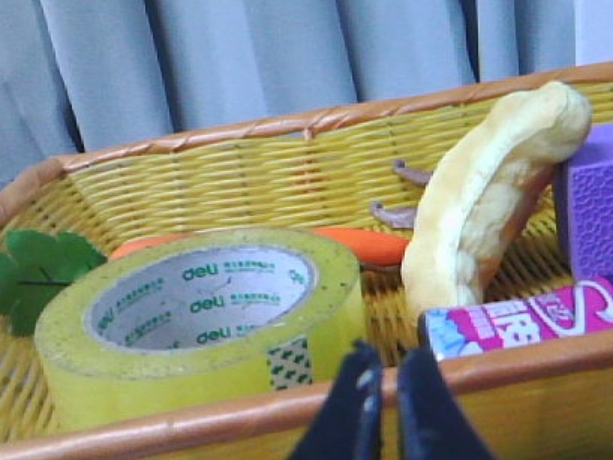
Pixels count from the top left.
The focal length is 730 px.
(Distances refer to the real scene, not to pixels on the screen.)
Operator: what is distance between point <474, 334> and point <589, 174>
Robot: 11.1 centimetres
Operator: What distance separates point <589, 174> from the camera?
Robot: 29.1 centimetres
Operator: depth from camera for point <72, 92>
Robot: 62.2 centimetres
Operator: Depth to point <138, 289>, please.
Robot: 29.6 centimetres
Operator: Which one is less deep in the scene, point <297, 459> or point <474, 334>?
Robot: point <297, 459>
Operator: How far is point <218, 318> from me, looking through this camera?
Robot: 31.8 centimetres
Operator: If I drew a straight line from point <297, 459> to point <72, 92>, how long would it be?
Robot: 58.7 centimetres
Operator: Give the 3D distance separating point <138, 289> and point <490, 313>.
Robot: 14.1 centimetres
